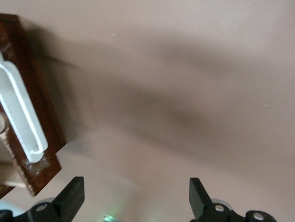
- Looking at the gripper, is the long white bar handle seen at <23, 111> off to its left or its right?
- Pretty sure it's left.
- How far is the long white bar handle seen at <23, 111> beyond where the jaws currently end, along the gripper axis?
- That'd be 17.0 cm.
